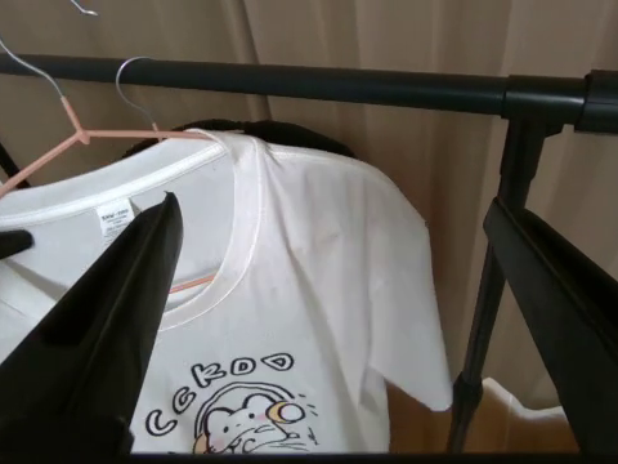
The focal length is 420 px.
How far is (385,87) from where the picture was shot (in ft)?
0.896

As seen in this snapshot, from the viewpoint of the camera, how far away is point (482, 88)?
0.804ft

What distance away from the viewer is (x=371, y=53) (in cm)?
59.2

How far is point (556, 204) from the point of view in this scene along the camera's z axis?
0.688 metres

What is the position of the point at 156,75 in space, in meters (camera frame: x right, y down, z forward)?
(-0.130, -0.133, 0.352)

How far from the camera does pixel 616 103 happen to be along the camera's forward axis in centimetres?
21.6

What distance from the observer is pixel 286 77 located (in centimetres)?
30.3

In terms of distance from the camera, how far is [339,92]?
287 mm

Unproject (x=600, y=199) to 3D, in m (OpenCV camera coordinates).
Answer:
(0.454, -0.051, 0.646)

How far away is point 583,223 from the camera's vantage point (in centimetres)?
69.2

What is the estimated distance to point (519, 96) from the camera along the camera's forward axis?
23.6 centimetres

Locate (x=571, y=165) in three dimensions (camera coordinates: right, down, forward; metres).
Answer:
(0.397, -0.101, 0.630)
